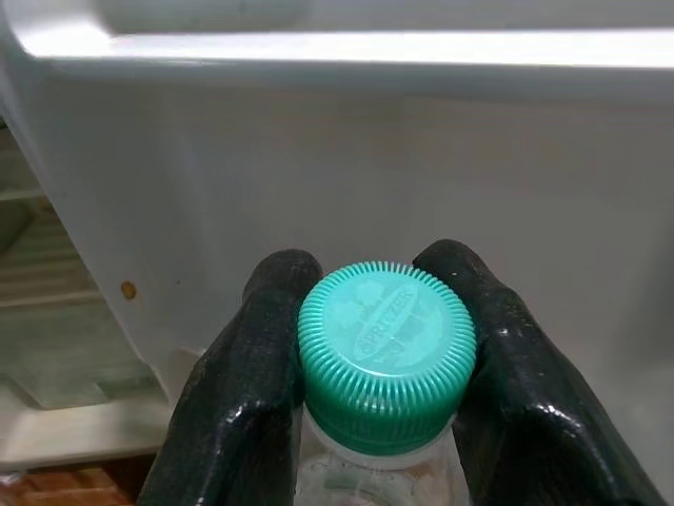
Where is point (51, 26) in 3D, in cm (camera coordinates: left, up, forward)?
(13.3, 10.3, 19.9)

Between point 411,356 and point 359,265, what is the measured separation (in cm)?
2.2

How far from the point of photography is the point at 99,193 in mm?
246

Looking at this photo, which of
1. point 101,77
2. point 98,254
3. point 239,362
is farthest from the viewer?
point 98,254

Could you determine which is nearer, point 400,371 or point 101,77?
point 400,371

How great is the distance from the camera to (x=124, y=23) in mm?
225

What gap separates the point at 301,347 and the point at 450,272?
0.111 ft

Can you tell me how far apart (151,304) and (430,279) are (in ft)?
0.879

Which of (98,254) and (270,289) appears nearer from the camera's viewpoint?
(270,289)

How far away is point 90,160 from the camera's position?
0.235 m

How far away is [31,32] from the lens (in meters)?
0.192

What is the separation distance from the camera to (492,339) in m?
0.066

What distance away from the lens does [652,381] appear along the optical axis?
0.726 ft

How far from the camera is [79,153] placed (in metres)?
0.229

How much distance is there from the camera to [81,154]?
0.755ft

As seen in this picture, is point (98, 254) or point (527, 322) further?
point (98, 254)

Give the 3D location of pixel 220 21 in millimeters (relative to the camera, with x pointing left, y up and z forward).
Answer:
(57, 113, 213)

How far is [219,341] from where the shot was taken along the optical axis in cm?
6.6

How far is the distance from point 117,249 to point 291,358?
0.243 meters

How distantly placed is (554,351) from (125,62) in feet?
0.602

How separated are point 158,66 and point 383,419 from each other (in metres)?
0.160

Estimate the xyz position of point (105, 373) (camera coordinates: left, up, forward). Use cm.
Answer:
(36.6, -20.5, 67.5)

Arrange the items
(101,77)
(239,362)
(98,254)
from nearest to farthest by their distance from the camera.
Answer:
(239,362) → (101,77) → (98,254)
